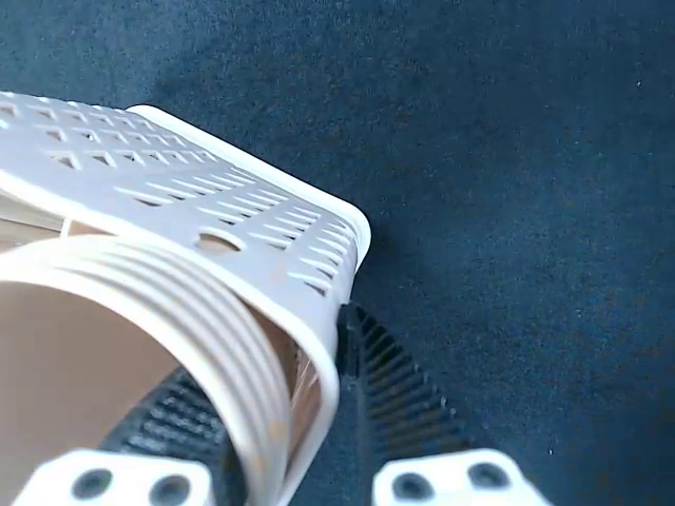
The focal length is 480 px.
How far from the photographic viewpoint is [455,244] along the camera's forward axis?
23.6 cm

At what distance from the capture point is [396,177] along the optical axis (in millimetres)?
232

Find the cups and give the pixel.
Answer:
(117, 328)

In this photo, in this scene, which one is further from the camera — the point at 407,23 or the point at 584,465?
the point at 584,465

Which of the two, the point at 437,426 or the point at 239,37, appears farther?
the point at 239,37

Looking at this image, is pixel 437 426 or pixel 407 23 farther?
pixel 407 23

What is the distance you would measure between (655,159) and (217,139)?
8.00 inches

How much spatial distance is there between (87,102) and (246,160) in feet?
0.290

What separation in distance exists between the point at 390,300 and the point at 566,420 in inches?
4.37

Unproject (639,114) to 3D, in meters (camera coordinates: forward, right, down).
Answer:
(0.209, 0.134, -0.056)

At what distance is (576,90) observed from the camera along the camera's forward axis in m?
0.211

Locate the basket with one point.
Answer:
[212,200]

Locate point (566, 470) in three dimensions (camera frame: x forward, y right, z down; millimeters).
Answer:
(258, 126, 122)

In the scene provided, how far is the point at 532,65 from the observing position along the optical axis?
0.693 ft

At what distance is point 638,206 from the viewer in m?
0.219

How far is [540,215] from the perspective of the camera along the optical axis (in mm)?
227

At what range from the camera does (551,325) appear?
0.786 ft

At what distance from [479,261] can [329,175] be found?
3.37 inches

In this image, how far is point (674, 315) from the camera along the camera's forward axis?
0.229 metres
